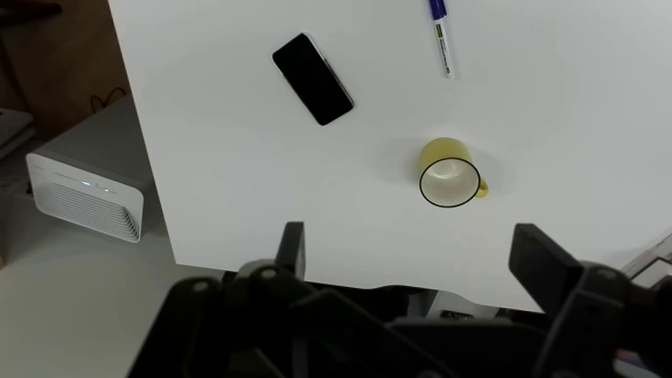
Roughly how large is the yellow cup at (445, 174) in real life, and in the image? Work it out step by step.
True span ≈ 12.0 cm
Edge pixels: (428, 143), (462, 204)
Apparent span = √((462 − 428)² + (204 − 143)²) = 70 px
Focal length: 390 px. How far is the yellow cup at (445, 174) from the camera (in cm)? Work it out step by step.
Depth = focal length × true span / apparent span = 390 × 12.0 / 70 = 66.9 cm
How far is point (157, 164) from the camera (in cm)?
78.2
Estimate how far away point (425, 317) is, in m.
1.112
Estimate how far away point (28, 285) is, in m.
1.111
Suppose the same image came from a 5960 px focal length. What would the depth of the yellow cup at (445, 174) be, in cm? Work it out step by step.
Depth = focal length × true span / apparent span = 5960 × 12.0 / 70 = 1021.7 cm
